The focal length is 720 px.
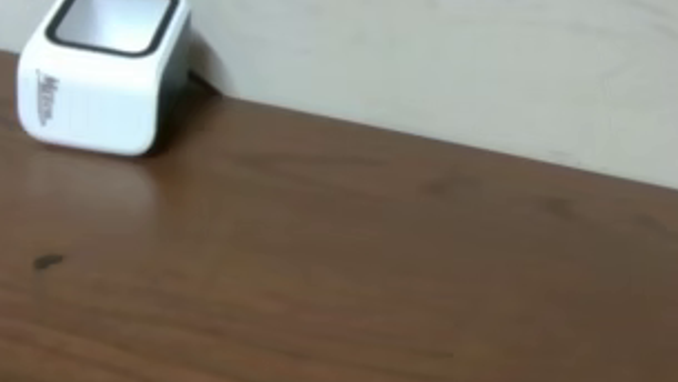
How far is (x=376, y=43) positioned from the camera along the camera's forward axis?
59.2 cm

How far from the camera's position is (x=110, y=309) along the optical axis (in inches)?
14.72

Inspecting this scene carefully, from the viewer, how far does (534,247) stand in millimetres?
477

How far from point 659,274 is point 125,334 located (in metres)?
0.338

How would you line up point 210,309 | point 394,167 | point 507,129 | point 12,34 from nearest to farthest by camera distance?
point 210,309 < point 394,167 < point 507,129 < point 12,34

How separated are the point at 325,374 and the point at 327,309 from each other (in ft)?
0.167

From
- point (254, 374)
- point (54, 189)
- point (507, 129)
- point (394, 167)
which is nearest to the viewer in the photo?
point (254, 374)

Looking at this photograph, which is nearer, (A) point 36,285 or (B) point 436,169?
(A) point 36,285

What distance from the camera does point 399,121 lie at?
617 millimetres

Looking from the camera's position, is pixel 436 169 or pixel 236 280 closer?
pixel 236 280

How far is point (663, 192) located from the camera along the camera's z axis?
0.583 metres

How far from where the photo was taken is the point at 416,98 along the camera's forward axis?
605mm

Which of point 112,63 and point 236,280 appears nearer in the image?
point 236,280

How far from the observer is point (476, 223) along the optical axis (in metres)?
0.496

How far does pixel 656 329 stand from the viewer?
408mm

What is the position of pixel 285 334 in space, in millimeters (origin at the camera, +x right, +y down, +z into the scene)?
(-26, 73, 370)

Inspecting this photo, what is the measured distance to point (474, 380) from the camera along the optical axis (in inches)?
13.86

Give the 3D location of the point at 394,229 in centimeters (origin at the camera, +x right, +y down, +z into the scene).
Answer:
(3.8, 2.6, 47.6)

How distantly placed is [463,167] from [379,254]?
6.29 inches

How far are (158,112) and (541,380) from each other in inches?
12.23

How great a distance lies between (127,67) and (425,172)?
8.66 inches

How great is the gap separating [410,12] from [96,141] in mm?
250

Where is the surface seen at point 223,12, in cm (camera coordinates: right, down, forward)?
(-8.8, -14.1, 60.5)
